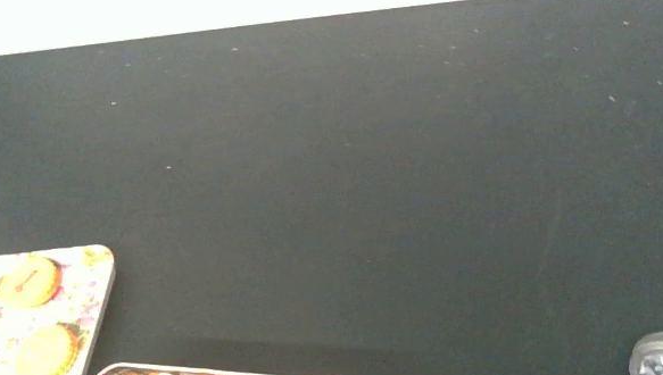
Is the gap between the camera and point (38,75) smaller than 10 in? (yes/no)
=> no
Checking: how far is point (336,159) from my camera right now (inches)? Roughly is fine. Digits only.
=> 18
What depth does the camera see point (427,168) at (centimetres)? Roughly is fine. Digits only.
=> 42
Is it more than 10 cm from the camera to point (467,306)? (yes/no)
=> yes
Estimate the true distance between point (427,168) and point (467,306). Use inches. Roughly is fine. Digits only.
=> 5
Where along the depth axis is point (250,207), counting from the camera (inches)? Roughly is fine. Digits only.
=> 17
